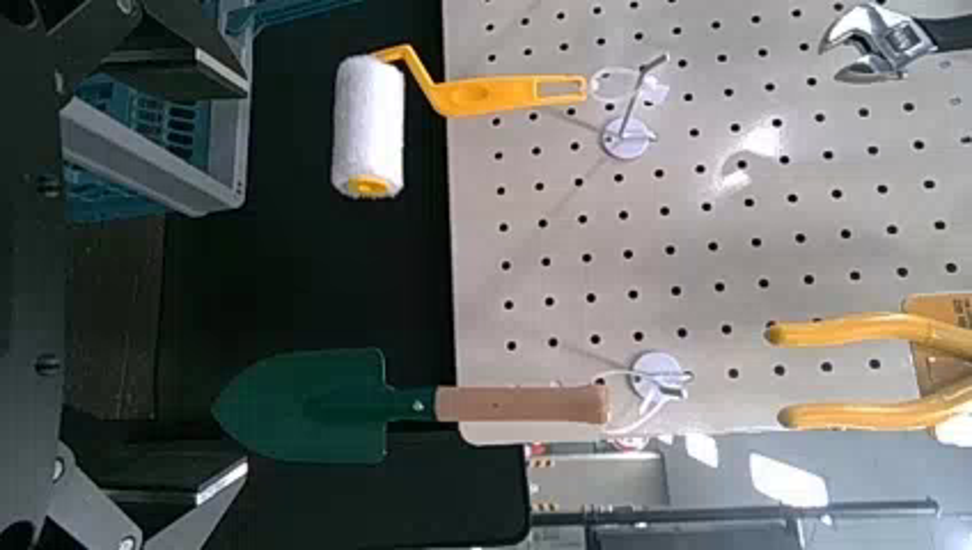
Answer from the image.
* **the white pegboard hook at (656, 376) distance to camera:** 0.33 meters.
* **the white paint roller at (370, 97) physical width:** 0.04 meters.
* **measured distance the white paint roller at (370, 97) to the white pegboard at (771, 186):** 0.28 meters.
